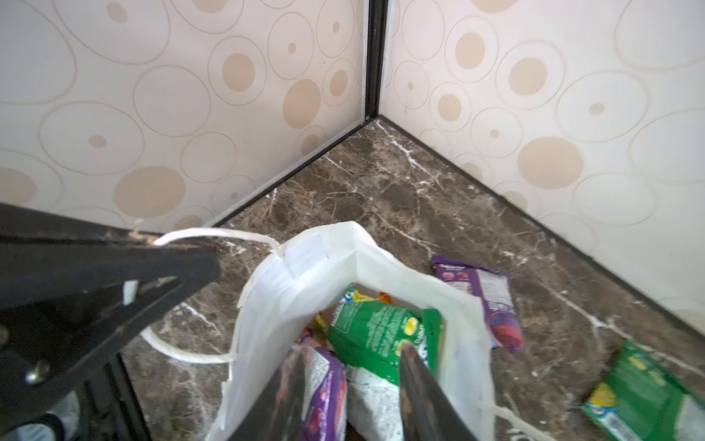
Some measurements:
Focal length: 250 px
- Tell me how far into the scene the purple packet at pixel x=328, y=385 sits, measured from the camera.
- Approx. 7.9 inches
- Tell me how far into the scene the green packet at pixel x=377, y=332 sits, measured from the camera.
- Approx. 10.5 inches
- Tell me how far into the scene the point at x=579, y=34 sits, measured from the camera.
- Approx. 13.7 inches
- Tell me how far into the scene the point at x=478, y=193 sits, measured from the camera.
- Approx. 21.9 inches
- Tell me how far into the scene the point at x=448, y=19 sits, measured from the camera.
- Approx. 18.1 inches
